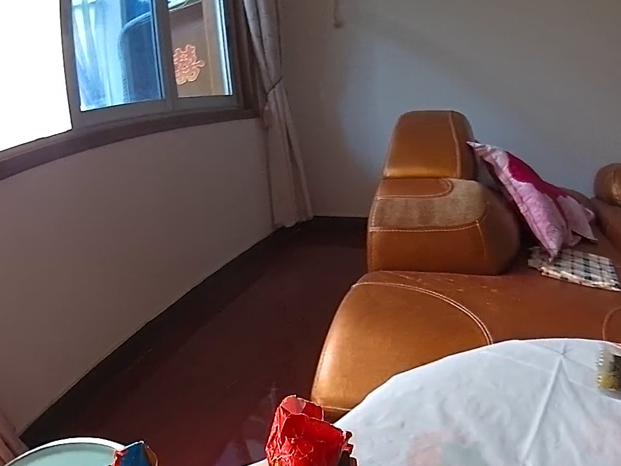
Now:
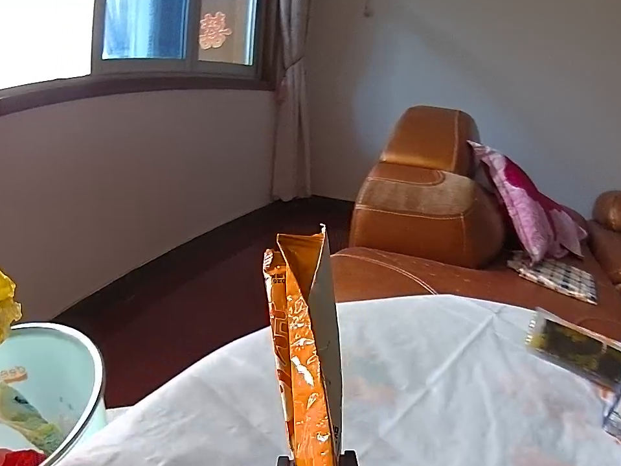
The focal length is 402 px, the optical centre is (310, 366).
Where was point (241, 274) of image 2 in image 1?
[258, 310]
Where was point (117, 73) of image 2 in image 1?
[98, 124]
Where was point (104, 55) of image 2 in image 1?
[82, 107]
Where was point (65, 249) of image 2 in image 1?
[76, 312]
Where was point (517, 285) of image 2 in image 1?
[543, 285]
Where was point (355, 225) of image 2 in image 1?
[372, 249]
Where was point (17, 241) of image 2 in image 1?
[25, 312]
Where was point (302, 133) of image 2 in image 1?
[293, 155]
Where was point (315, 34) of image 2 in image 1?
[289, 53]
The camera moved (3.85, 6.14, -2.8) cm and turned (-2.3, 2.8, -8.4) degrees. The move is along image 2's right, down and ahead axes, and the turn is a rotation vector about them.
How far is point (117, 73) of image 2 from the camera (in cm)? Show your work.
Same point in image 1: (98, 124)
Lens distortion: too large to triangulate
Depth by eye: about 111.1 cm
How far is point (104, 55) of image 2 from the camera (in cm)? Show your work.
Same point in image 1: (82, 107)
Lens distortion: too large to triangulate
Depth by eye: about 103.3 cm
